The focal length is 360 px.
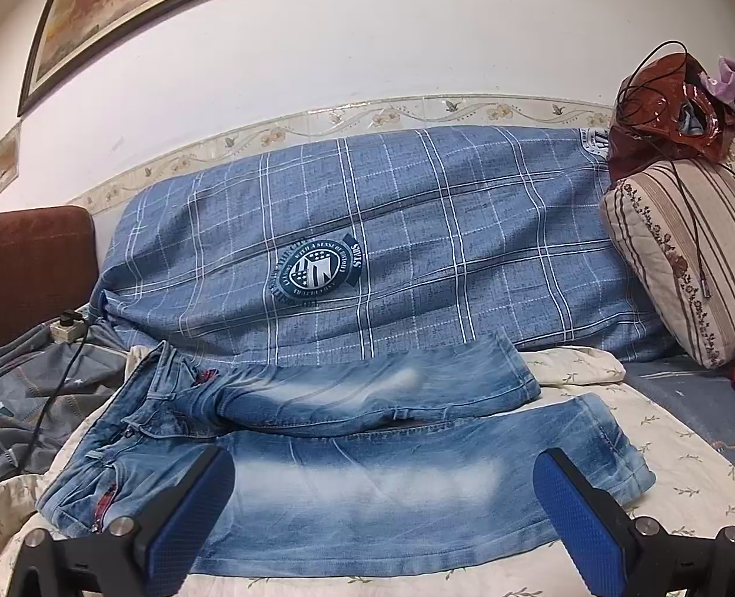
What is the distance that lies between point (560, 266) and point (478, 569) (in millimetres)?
492

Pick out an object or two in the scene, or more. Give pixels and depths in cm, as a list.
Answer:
- jeans [350, 450]: 34.7 cm

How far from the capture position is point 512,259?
0.557m

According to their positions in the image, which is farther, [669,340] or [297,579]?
[669,340]

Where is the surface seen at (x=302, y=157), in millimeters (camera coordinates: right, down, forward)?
(-126, -272, 648)

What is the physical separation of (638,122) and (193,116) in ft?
3.515

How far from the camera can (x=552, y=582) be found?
165 mm

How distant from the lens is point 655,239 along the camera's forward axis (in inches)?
14.96

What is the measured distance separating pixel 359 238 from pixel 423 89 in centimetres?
51.8

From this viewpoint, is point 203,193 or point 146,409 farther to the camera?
point 203,193

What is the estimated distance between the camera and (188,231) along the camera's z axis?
2.117 ft

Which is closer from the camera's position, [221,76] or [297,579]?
[297,579]

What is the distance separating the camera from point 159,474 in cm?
30.9

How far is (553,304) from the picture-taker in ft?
1.669

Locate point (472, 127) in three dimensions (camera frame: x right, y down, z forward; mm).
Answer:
(199, -338, 623)

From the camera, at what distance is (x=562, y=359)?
1.434ft

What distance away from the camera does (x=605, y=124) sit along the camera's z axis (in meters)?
0.780

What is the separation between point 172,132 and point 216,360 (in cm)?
75.2
